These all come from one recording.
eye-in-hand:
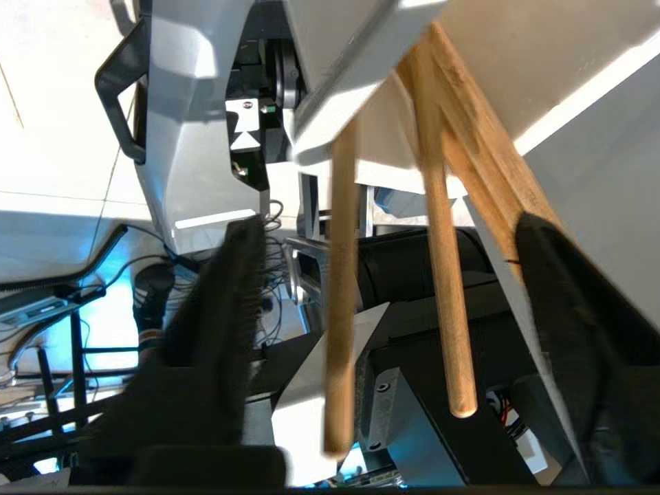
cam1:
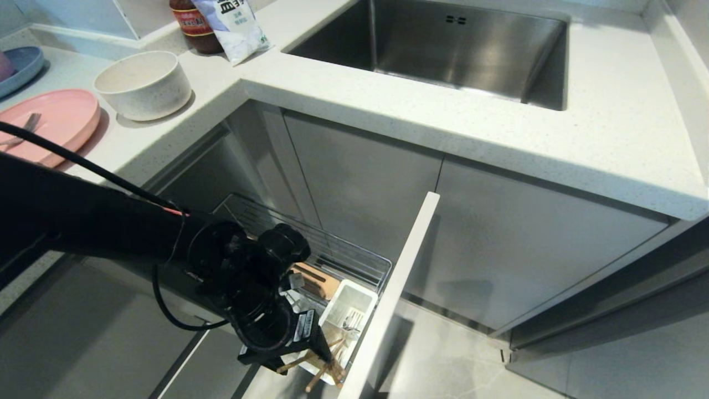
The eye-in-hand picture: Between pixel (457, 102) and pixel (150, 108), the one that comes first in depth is pixel (457, 102).
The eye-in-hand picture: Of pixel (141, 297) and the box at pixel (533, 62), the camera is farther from pixel (141, 297).
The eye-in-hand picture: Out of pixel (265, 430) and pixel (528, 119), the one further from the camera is pixel (265, 430).
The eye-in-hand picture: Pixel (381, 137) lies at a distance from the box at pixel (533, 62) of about 3 inches.
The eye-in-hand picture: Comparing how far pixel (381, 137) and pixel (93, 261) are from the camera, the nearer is pixel (381, 137).
